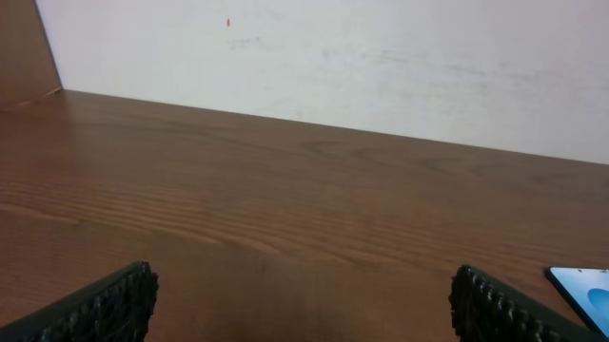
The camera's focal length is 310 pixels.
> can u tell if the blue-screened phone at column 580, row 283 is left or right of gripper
Right.
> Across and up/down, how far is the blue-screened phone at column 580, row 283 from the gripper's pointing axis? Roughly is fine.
Right 0.28 meters, then down 0.17 meters.
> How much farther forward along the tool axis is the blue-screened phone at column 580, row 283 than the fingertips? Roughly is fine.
~0.16 meters.
